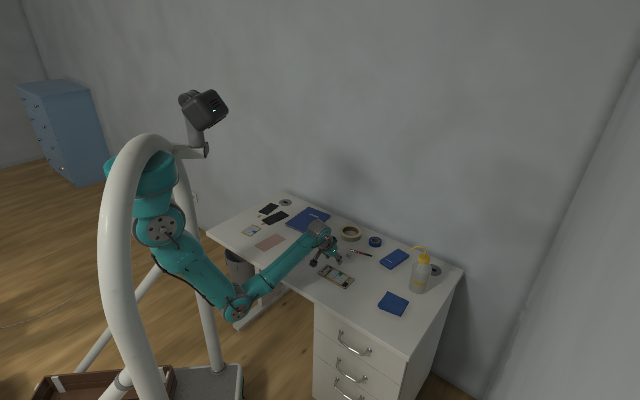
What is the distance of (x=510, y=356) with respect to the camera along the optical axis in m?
0.994

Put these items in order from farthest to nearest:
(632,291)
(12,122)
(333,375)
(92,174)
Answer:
(12,122)
(92,174)
(333,375)
(632,291)

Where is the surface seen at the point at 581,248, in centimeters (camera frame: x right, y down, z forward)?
(39.7, 7.4, 51.8)

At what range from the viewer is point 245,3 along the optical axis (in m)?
1.692

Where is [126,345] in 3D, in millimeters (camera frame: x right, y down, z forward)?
(-388, 292, 685)

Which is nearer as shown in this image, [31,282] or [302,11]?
[302,11]

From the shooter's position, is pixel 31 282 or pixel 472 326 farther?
pixel 31 282

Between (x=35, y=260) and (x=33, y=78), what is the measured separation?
8.097 ft

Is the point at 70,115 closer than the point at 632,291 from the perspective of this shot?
No

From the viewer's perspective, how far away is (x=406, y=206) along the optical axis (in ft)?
5.129

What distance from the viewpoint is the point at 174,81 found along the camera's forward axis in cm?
235.2

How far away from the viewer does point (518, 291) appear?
138.5 cm

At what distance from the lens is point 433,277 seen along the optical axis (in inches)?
57.20

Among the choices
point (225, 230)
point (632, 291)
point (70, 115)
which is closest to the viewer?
point (632, 291)

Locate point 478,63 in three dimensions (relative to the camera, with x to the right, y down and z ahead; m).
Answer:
(0.538, -0.463, 1.159)

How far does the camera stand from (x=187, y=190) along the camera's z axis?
110.7 centimetres

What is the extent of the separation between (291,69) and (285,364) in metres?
1.566

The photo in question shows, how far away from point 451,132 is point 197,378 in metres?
1.532

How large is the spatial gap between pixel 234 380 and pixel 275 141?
1.227 metres

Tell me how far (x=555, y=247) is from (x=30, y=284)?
3051mm

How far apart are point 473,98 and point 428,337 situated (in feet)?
3.067

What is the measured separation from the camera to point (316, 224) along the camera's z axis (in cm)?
128.0

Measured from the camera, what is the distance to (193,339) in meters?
2.015
